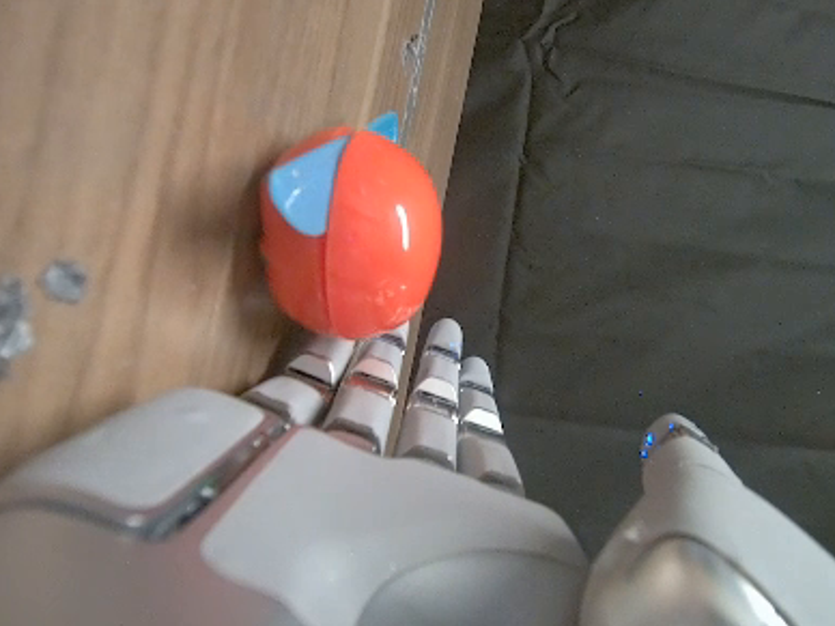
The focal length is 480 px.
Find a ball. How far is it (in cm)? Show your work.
Position in the image: (351, 229)
Edges: (263, 254), (441, 210)
Apparent size = sqrt((441 - 263)^2 + (254 - 210)^2) = 183 px
Physical size ≈ 4.7 cm
Depth = focal length * physical size / apparent size = 480 * 4.7 / 183 = 12.3 cm
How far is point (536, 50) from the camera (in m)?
0.552
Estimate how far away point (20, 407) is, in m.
0.069
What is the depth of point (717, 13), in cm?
55.4
